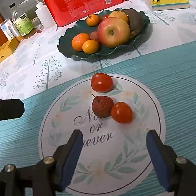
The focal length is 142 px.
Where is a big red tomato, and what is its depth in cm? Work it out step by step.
Position in the image: (102, 82)
Edge pixels: (90, 82), (113, 82)
Size in the image = 113 − 90 = 23 px
Actual size ≈ 3.7 cm
Distance = focal length × actual size ÷ size in the image = 142 × 3.7 ÷ 23 = 22.8 cm
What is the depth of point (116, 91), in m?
0.232
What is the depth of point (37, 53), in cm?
40.4
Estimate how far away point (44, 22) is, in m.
0.514
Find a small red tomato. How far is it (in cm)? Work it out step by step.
Position in the image: (121, 112)
Edge pixels: (110, 112), (133, 112)
Size in the image = 133 − 110 = 23 px
Actual size ≈ 3.0 cm
Distance = focal length × actual size ÷ size in the image = 142 × 3.0 ÷ 23 = 18.5 cm
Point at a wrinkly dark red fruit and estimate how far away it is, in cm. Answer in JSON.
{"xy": [102, 106], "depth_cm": 19.3}
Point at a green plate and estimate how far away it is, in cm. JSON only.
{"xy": [67, 50], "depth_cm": 31.7}
